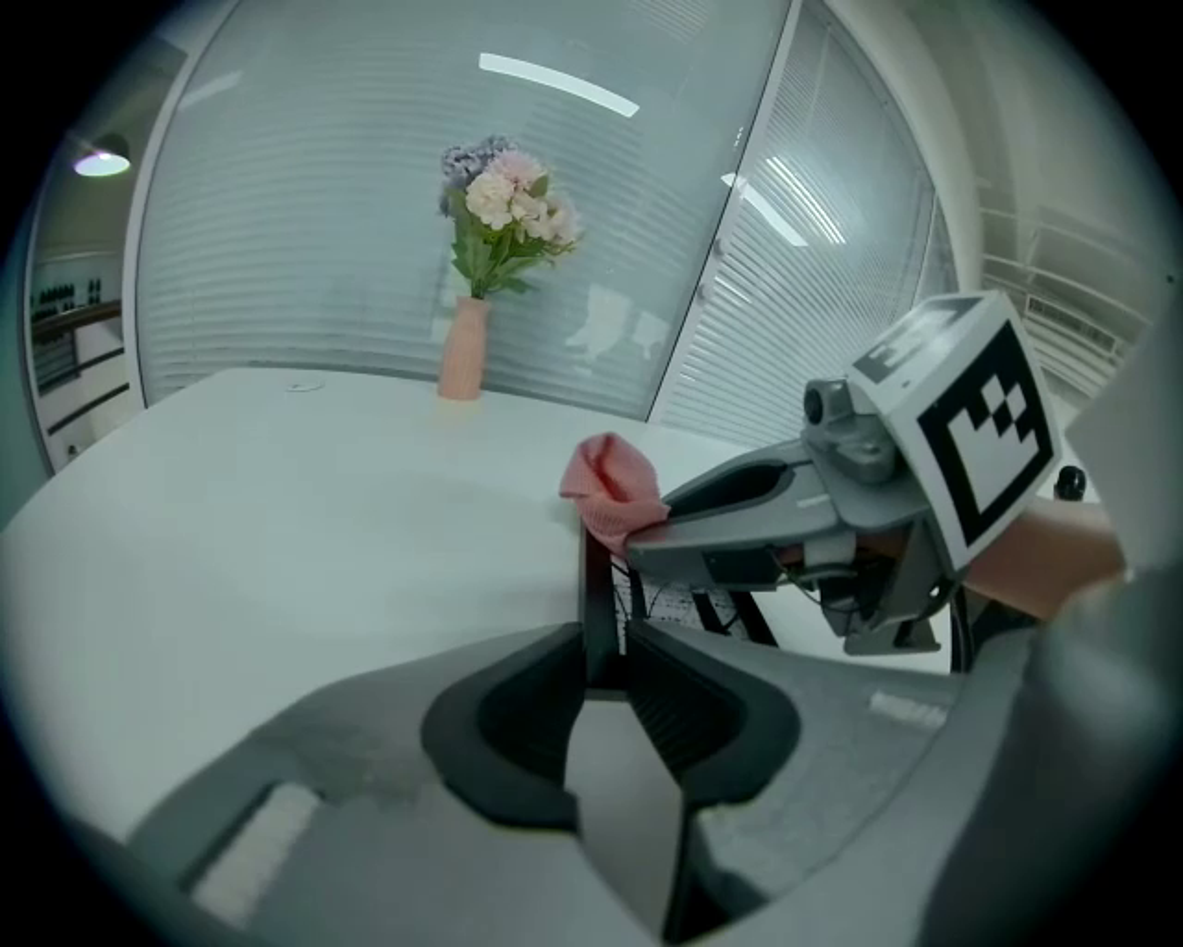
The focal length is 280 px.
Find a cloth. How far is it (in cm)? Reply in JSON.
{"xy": [610, 481], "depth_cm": 14.7}
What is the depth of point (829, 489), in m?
0.090
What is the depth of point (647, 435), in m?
0.463
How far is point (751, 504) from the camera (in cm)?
11.4
